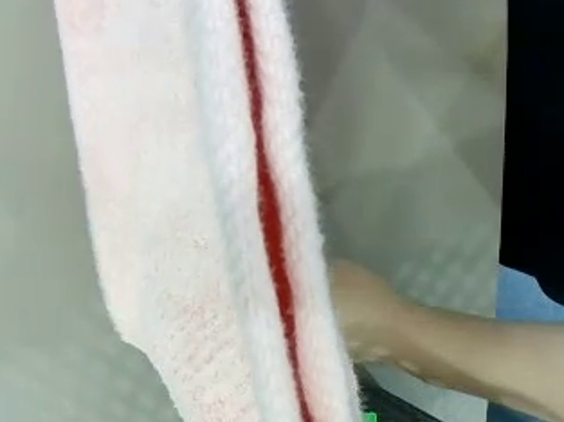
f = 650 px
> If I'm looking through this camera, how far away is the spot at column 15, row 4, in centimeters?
45.6 cm, roughly.
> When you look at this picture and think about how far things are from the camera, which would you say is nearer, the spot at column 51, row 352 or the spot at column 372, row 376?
The spot at column 51, row 352 sits closer.
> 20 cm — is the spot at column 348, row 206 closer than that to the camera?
nope
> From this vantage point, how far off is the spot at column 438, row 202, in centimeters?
About 56.8 cm.
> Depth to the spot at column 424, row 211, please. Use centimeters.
Somewhere near 56.5 cm.
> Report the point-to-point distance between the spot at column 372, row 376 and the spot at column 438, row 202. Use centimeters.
Roughly 16.6 cm.
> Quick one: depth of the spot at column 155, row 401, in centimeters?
I'd say 52.0 cm.
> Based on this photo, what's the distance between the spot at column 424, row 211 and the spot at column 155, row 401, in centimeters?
Around 28.3 cm.
